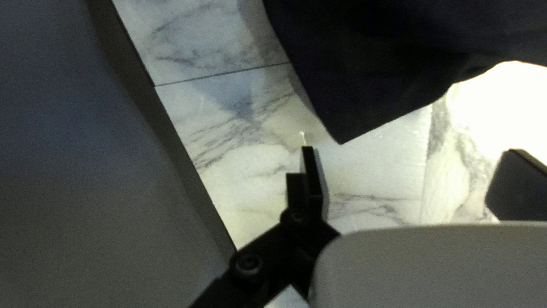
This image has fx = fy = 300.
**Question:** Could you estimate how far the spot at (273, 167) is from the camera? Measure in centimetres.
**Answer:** 21.5 cm

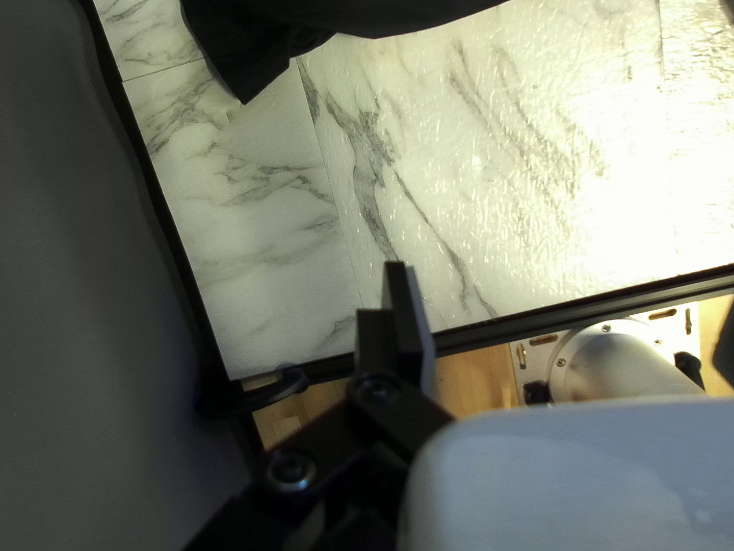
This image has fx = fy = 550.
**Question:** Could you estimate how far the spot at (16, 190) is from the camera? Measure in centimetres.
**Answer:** 35.5 cm

